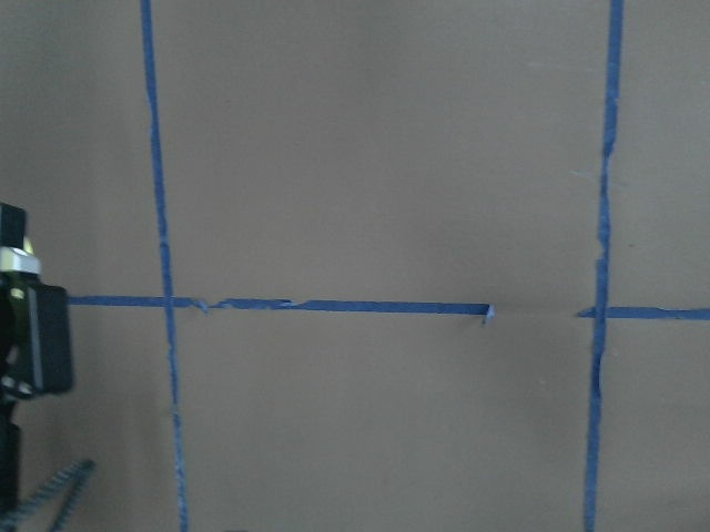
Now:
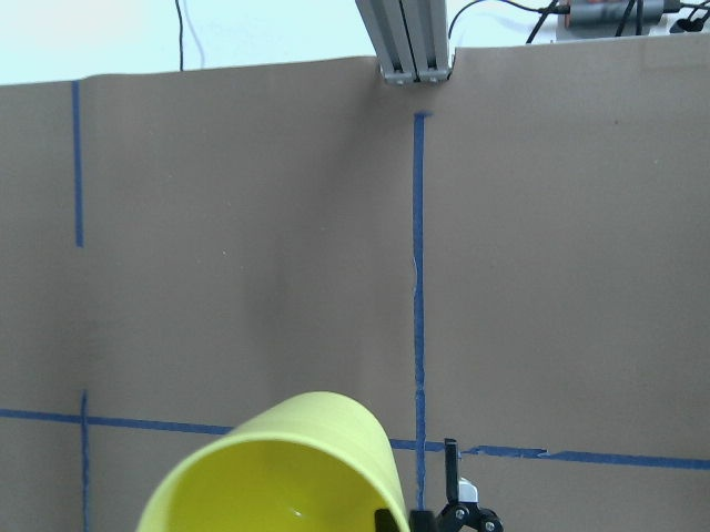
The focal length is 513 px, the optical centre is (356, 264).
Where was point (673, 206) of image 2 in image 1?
[413, 22]
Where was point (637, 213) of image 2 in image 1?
[375, 31]
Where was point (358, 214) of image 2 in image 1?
[87, 46]
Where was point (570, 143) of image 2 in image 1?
out of view
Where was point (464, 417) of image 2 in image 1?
[209, 269]
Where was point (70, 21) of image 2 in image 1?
out of view
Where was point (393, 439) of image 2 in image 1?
[140, 296]
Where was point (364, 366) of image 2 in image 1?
[106, 219]
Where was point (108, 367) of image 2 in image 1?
out of view
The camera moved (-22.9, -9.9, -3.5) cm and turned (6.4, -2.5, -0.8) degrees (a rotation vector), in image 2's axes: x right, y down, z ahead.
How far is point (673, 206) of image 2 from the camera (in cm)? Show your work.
Match in image 1: (413, 22)
Lens distortion: small
With the camera's turn undone = (413, 22) rotated by (-6.4, 2.5, 0.8) degrees = (436, 89)
Shift in x = 436 − 673 = -237 px
Pixels from centre = 436 − 356 = 80 px
Depth = (focal length × move right − pixels from centre × move ahead) ÷ shift = (513 × (-22.9) − 80 × (-3.5)) ÷ (-237) = (-11747.7 − (-280)) ÷ (-237) = -11467.7 ÷ (-237) = 48.4 cm
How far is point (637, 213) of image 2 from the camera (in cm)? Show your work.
Match in image 1: (375, 31)
Lens distortion: small
With the camera's turn undone = (375, 31) rotated by (-6.4, 2.5, 0.8) degrees = (399, 97)
Shift in x = 399 − 637 = -238 px
Pixels from centre = 399 − 356 = 43 px
Depth = (focal length × move right − pixels from centre × move ahead) ÷ shift = (513 × (-22.9) − 43 × (-3.5)) ÷ (-238) = (-11747.7 − (-150.5)) ÷ (-238) = -11597.2 ÷ (-238) = 48.7 cm
